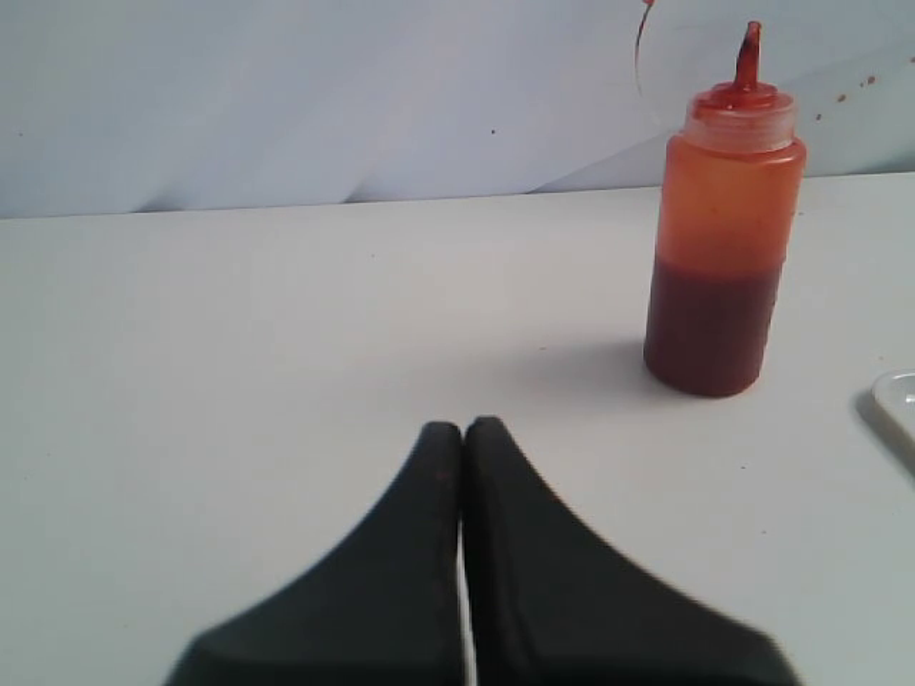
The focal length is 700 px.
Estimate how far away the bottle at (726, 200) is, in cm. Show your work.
Real span ≈ 20.2 cm
Edges: (686, 392), (760, 40)
Apparent span = √((760 − 686)² + (392 − 40)²) = 360 px
Depth = focal length × real span / apparent span = 700 × 20.2 / 360 = 39.3 cm
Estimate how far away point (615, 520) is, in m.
0.351
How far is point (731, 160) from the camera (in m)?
0.363
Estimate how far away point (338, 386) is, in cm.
45.4
